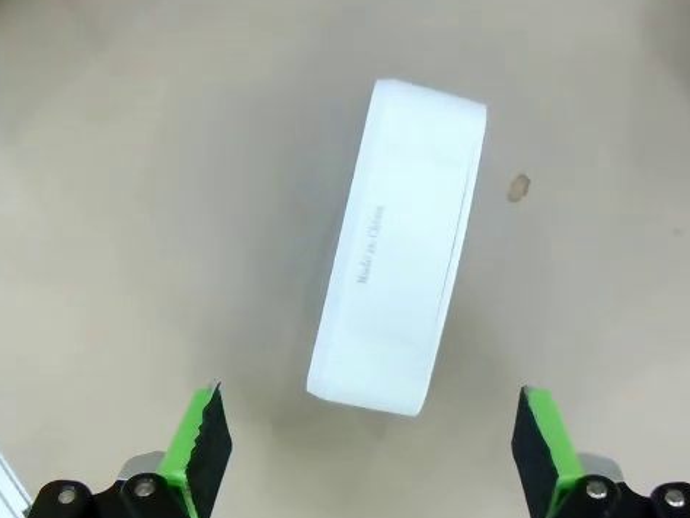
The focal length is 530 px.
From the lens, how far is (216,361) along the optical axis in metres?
0.274

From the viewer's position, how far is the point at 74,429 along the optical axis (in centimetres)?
27.9

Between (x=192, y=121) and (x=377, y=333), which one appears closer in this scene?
(x=377, y=333)

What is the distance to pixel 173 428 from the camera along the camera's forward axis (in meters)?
0.275

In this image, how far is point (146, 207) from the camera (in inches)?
10.94

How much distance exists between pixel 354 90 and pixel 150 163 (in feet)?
0.391

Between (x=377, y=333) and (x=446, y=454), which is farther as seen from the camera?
(x=446, y=454)

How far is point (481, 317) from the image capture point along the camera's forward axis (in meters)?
0.265

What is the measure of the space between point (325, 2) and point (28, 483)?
1.155 feet

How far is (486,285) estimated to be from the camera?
0.265 meters

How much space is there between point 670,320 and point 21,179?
394 mm

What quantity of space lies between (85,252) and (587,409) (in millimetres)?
295

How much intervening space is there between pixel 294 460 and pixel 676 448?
0.222m

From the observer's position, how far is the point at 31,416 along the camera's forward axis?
282 millimetres

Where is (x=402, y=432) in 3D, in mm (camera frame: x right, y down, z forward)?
(30, 91, 267)

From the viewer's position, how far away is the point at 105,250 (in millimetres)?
279

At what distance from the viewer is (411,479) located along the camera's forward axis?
10.46 inches

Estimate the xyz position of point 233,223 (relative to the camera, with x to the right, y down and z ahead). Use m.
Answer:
(-0.059, -0.019, 0.274)

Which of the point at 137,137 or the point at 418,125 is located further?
the point at 137,137

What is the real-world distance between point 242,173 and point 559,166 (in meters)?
0.169

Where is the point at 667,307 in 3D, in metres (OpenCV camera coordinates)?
(0.180, 0.028, 0.258)
